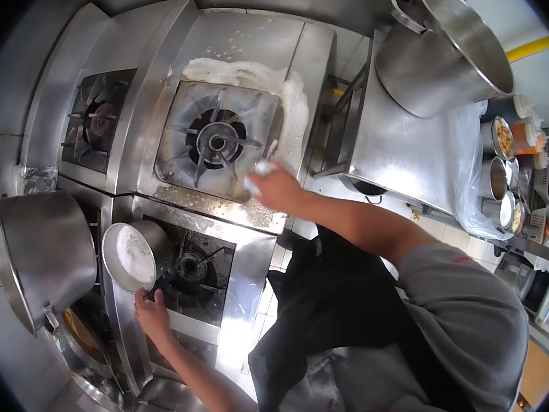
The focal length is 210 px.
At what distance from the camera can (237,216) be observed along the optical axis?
0.543 m

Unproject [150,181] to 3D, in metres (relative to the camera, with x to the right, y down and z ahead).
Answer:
(-0.361, -0.073, 0.539)

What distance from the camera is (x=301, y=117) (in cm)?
50.2

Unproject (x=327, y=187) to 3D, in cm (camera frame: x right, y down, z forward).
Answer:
(31.1, -11.0, 120.4)

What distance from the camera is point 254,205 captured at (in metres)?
0.544

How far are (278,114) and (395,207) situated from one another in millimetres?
1075

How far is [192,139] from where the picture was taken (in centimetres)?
57.4

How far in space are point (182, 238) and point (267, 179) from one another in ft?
0.991

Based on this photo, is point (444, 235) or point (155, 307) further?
point (444, 235)

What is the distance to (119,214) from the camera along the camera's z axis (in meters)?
0.514

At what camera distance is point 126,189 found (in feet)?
1.675

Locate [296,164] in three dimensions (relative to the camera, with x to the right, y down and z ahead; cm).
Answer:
(5.5, -10.4, 51.9)

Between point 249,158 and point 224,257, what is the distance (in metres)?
0.278

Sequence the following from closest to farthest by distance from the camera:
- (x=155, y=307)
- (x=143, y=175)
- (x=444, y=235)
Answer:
(x=155, y=307) → (x=143, y=175) → (x=444, y=235)

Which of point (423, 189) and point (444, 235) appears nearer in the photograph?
point (423, 189)

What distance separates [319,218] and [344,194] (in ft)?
2.788

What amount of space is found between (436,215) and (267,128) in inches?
37.49

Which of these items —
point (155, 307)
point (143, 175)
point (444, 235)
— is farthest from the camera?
point (444, 235)

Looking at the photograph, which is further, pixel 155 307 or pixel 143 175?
pixel 143 175

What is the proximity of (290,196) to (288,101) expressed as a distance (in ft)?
0.854

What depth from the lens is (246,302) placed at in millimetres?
573

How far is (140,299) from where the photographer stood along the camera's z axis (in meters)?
0.403

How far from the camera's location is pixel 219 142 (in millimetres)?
612
